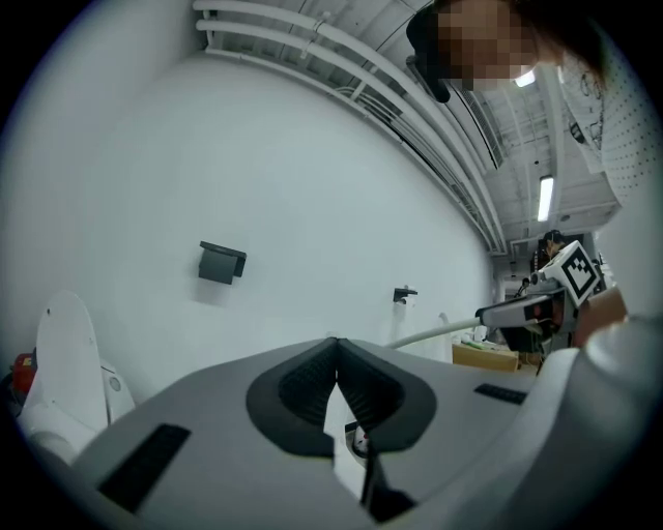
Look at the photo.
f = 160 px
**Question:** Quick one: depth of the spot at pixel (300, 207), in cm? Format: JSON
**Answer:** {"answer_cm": 77.2}

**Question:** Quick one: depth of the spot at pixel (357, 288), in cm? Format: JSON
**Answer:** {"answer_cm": 91.0}

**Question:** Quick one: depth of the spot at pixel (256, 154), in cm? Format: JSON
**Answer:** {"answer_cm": 66.3}

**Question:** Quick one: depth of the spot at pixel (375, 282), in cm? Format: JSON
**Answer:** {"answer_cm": 98.4}

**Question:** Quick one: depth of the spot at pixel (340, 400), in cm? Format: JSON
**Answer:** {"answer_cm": 46.6}

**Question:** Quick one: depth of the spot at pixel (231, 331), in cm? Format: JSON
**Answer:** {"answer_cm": 56.9}

